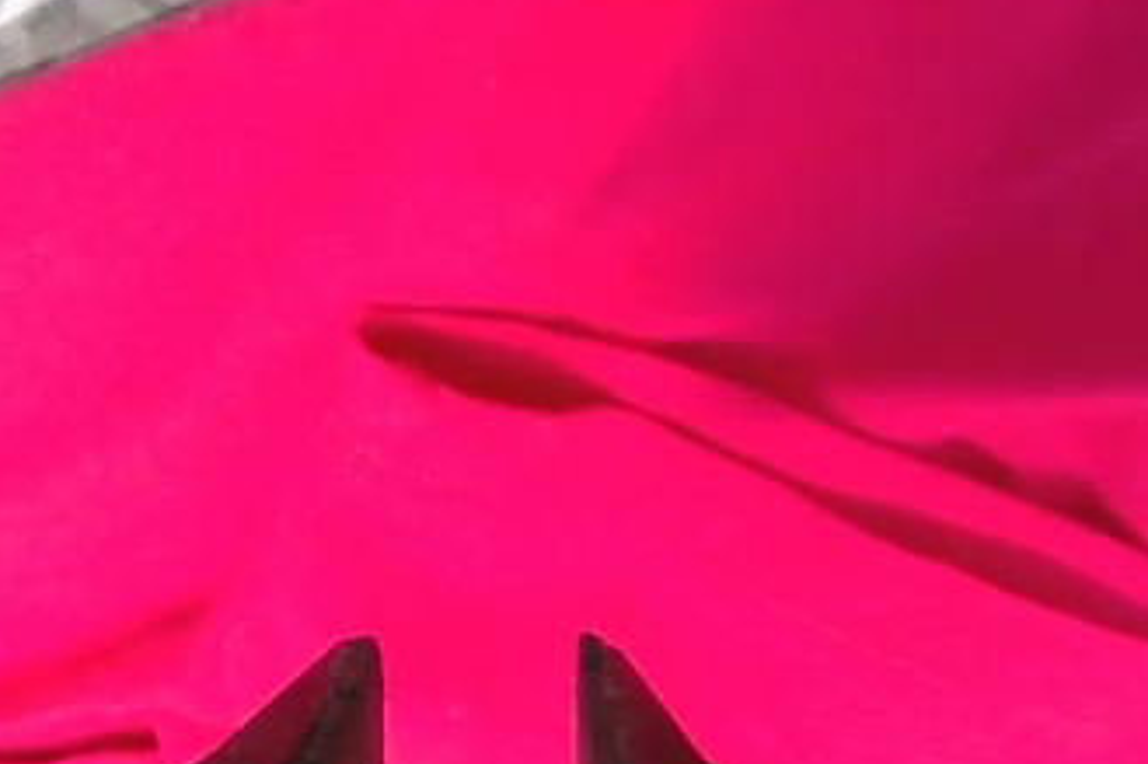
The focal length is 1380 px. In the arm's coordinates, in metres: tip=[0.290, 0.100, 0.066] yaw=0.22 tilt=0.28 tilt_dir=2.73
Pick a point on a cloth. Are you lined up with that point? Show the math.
Cloth: at (950, 249)
Going straight down, the gripper lands at: (551, 458)
Gap right in the image: about 0.043 m
Gap up in the image: about 0.036 m
Image right, in the arm's axes = (cos(yaw), sin(yaw)) = (cos(0.22), sin(0.22)) = (0.976, 0.218)
Image up, in the arm's axes = (-sin(yaw), cos(yaw)) = (-0.218, 0.976)
Move = gap right * image right + gap up * image up = 0.043 * (0.976, 0.218) + 0.036 * (-0.218, 0.976) = (0.034, 0.045) m
Goal = tip + move = (0.290, 0.100) + (0.034, 0.045) = (0.324, 0.145) m
Length of the move = sqrt(0.034^2 + 0.045^2) = 0.056 m
Lined up (within 0.02 m)? 0.056 >= 0.02, so no
